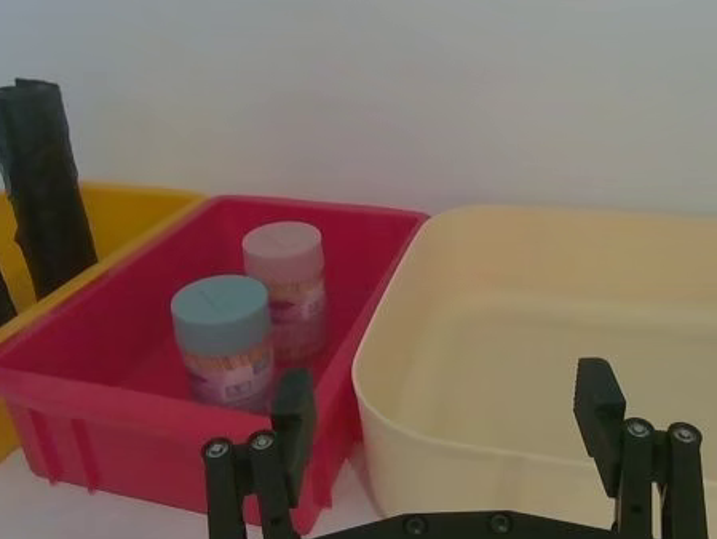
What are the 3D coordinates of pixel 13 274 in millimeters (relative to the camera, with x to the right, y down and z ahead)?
(-268, 3, 516)

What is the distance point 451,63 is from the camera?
1.541 feet

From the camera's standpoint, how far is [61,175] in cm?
45.4

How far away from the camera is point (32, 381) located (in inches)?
12.06

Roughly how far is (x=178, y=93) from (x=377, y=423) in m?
0.402

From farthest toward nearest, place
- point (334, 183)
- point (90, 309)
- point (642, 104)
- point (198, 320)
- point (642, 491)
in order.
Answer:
1. point (334, 183)
2. point (642, 104)
3. point (90, 309)
4. point (198, 320)
5. point (642, 491)

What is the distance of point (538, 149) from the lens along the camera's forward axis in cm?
48.0

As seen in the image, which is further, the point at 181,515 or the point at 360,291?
the point at 360,291

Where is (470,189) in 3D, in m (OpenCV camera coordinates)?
(0.093, -0.067, 0.514)

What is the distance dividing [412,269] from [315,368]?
0.092m

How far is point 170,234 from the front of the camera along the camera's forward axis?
1.468 feet

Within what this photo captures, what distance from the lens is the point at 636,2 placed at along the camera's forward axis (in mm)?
406

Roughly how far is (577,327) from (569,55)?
0.198 metres

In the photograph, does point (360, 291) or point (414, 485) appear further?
point (360, 291)

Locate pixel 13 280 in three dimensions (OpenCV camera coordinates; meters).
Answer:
(-0.267, 0.008, 0.514)

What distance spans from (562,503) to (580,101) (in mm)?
315

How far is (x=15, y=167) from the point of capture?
43.7 cm

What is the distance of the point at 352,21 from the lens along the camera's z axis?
1.570ft

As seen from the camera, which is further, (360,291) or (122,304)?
(360,291)

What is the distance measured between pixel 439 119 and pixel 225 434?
0.316 meters

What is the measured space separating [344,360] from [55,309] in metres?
0.164

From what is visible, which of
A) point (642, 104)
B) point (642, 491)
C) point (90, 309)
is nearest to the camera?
point (642, 491)

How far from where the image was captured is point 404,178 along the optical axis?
1.731ft
